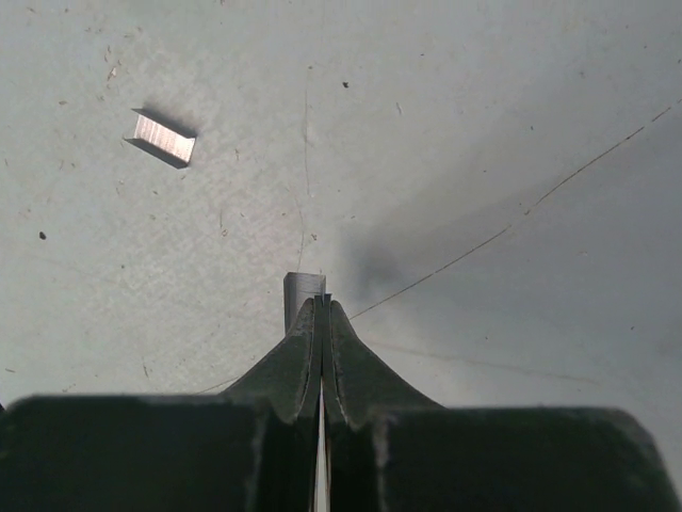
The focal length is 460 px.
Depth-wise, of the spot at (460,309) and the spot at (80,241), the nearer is the spot at (460,309).
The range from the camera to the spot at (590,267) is 0.144 meters.
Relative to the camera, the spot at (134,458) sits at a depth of 0.030 meters.
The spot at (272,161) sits 0.164 meters from the camera.
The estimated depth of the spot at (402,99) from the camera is 0.146 meters.
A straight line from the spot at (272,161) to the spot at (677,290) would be 0.135 meters long.
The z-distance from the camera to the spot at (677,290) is 0.139 meters.
